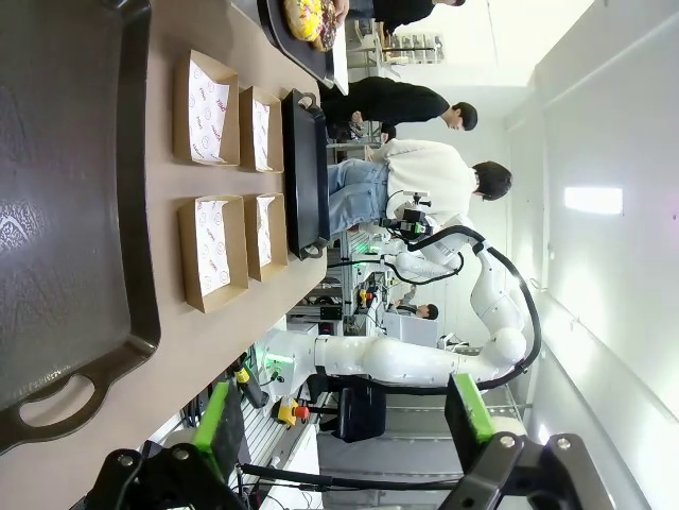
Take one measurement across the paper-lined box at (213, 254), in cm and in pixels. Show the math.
True span ≈ 15.3 cm
Edge pixels: (210, 197), (217, 307)
Span in the image = √((217 − 210)² + (307 − 197)²) = 110 px
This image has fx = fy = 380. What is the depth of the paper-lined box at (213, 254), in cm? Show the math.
Depth = focal length × true span / span in the image = 380 × 15.3 / 110 = 52.9 cm
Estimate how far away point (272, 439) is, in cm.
108.1
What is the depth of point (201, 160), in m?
0.473
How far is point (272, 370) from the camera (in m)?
1.028
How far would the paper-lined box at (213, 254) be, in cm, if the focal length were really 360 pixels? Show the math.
Depth = focal length × true span / span in the image = 360 × 15.3 / 110 = 50.1 cm
